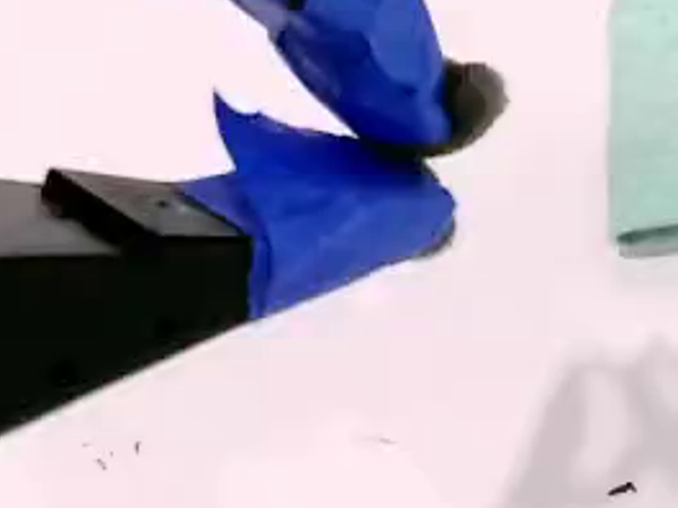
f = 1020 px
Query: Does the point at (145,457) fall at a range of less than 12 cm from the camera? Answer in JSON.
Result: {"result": false}
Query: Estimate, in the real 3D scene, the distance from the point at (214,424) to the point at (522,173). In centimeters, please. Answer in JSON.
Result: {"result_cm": 9.7}
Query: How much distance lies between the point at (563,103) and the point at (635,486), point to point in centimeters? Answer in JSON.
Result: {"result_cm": 7.1}
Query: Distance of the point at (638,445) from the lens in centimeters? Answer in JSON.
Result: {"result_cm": 16.2}
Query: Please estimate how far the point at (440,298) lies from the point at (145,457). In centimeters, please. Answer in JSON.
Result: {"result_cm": 9.5}
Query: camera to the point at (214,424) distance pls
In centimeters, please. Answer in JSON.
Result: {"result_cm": 23.9}
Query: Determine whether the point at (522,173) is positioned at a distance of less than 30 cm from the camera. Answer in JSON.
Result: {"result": true}
